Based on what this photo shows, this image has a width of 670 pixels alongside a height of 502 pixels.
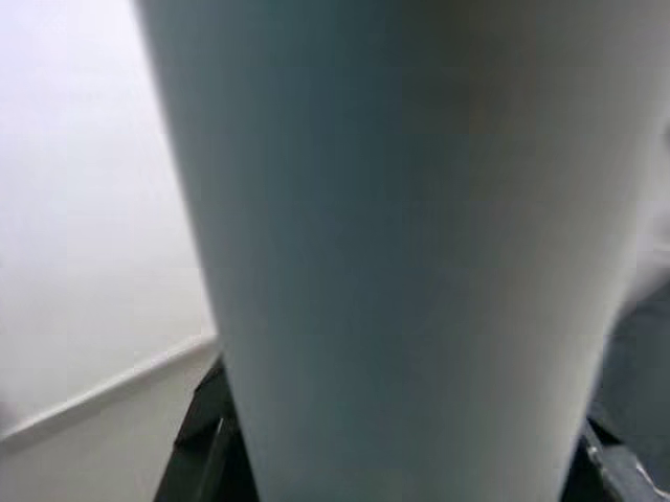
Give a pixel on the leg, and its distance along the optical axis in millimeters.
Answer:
(398, 251), 45 millimeters

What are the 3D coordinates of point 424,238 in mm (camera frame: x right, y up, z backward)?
(9, 1, -45)

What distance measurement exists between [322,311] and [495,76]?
0.031 m

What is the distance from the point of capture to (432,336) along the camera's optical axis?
0.048 m

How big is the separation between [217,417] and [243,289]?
0.095ft

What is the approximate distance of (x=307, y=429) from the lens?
0.062m

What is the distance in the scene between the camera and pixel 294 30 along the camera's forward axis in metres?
0.043

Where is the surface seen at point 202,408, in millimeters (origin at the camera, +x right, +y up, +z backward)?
(-22, -27, -71)

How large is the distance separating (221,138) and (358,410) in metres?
0.036

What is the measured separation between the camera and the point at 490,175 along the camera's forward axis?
44 mm

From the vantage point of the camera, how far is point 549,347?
0.164 feet

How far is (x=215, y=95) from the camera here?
0.045 meters

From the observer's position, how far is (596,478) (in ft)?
0.207

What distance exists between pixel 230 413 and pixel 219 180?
1.60 inches

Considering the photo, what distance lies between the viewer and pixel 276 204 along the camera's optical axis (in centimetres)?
4.6
